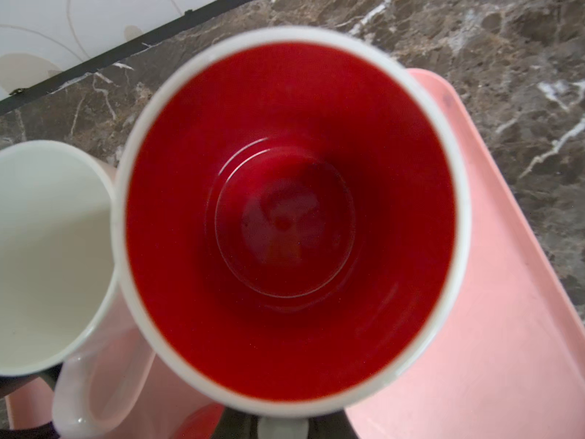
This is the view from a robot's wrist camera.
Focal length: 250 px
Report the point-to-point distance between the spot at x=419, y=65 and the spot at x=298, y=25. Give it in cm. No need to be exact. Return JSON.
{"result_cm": 11}
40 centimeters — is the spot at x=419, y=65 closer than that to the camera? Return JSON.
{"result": true}
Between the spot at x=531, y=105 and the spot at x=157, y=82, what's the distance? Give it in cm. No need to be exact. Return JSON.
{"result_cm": 30}
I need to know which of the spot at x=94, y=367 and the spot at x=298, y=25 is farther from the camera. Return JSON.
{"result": "spot at x=298, y=25"}
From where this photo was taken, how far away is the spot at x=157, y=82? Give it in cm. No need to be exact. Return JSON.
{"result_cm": 21}
